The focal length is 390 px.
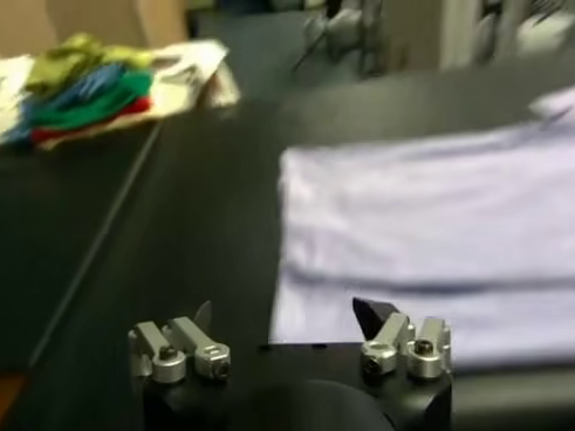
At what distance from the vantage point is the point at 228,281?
0.35 m

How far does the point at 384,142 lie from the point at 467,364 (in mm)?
318

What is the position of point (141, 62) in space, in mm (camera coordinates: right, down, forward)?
(-300, -313, 773)

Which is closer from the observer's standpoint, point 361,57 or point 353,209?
point 353,209

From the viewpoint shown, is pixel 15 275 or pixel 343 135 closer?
pixel 15 275

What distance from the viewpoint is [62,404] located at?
0.27m

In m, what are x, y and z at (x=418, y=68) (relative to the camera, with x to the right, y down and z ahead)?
(0.522, -0.586, 1.559)

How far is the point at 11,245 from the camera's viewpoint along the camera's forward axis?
0.44m

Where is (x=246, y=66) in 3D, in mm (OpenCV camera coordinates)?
(-393, -1418, 3644)

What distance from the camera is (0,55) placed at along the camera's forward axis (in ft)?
5.96

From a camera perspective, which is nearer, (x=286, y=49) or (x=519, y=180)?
(x=519, y=180)

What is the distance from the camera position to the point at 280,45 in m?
4.07

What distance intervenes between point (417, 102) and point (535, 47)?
8.793 feet

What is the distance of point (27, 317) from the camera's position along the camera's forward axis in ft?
1.11

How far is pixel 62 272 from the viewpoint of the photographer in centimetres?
38.5

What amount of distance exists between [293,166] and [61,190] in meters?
0.33

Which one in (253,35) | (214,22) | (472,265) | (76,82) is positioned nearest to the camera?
(472,265)

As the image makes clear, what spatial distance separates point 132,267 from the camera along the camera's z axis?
378 millimetres

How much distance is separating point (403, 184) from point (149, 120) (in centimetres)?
48.0

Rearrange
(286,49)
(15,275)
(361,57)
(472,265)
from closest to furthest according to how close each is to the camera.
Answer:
(472,265) → (15,275) → (361,57) → (286,49)

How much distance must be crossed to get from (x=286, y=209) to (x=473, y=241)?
0.606ft

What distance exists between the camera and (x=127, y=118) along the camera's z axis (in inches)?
27.02

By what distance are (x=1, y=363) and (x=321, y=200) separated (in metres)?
0.33
